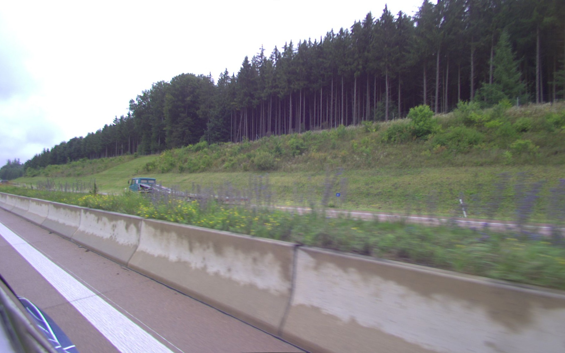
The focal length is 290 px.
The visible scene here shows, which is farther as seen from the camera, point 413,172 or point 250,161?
point 250,161

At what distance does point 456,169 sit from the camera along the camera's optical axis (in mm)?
26464

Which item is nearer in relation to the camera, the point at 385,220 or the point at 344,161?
the point at 385,220

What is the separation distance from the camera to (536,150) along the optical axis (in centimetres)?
2327

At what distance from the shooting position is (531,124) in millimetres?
28691

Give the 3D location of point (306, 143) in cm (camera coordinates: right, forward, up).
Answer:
(447, 4648, 492)

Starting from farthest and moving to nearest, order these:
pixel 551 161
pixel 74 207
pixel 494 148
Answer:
pixel 494 148 → pixel 551 161 → pixel 74 207

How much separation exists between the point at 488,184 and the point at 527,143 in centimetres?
638

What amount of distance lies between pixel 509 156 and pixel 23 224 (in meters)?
32.0

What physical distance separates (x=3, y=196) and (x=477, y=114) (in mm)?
42843

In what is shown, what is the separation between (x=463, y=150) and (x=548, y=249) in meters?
31.4

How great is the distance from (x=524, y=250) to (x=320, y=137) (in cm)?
4452

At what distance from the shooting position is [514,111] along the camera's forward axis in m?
33.5

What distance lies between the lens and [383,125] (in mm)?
45046

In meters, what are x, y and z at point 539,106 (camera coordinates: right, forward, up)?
(28.90, 32.45, 7.44)

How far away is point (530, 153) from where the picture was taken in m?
24.8

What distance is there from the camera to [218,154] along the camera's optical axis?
61.8 meters

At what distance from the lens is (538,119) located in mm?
29145

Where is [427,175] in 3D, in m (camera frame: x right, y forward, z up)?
(13.78, 27.15, 0.03)

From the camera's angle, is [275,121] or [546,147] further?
[275,121]

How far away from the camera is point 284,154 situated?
156ft

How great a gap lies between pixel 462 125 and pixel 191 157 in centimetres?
5770

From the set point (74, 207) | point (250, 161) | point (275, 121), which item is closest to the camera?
point (74, 207)
